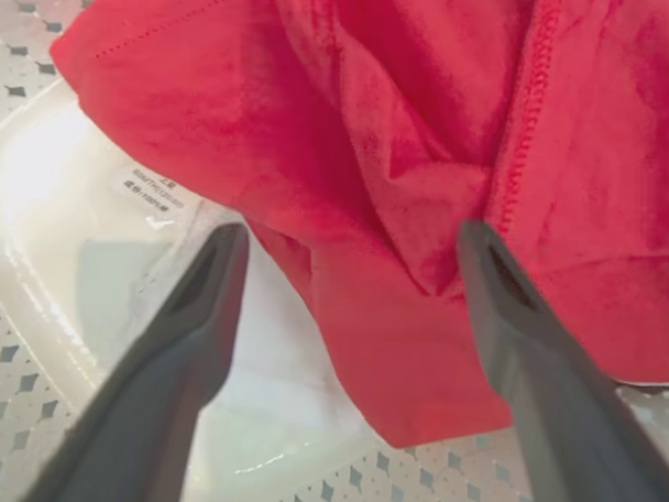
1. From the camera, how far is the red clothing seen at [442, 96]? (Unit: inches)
4.9 inches
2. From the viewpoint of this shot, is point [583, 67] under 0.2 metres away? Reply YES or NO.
YES
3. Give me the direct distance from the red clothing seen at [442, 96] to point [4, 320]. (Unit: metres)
0.175 metres
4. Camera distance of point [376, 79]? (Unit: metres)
0.123 metres
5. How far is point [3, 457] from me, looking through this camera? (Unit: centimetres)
17.8 centimetres
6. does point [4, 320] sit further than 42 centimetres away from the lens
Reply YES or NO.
NO
